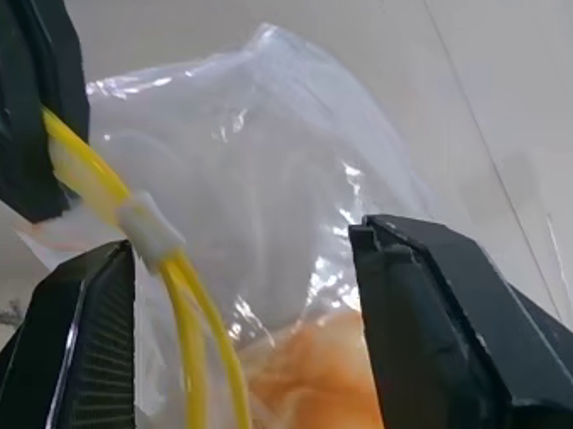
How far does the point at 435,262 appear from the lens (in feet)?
0.257

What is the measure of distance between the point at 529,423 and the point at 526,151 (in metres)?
0.248

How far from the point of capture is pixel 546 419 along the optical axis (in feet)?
0.210

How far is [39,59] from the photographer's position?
9.8 cm

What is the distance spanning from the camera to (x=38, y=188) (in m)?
0.100

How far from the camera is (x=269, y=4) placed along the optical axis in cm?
23.1

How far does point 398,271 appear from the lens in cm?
8.0

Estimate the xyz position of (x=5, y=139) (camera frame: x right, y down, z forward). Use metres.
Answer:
(-0.041, -0.011, 0.092)

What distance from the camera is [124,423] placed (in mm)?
82

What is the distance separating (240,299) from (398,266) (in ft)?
0.352

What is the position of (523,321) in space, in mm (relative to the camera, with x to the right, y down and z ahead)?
(23, 11, 71)

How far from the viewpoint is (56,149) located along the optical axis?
0.322 feet

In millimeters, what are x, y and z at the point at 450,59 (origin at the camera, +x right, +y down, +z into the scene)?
(68, -66, 292)

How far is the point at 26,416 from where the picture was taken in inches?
2.37
